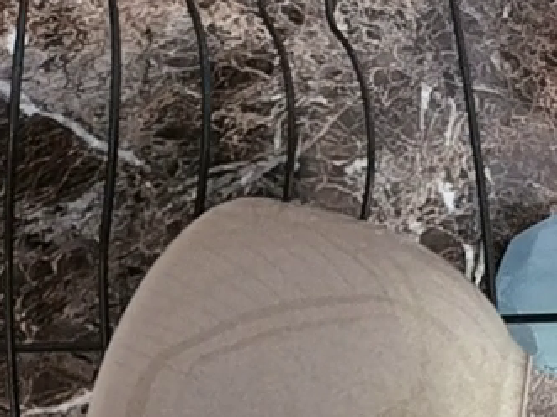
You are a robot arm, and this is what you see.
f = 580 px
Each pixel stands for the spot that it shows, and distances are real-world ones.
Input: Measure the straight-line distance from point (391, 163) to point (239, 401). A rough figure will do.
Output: Approximately 7 inches.
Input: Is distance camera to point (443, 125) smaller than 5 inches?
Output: no
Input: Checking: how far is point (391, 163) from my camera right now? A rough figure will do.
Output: I'd say 9 inches.
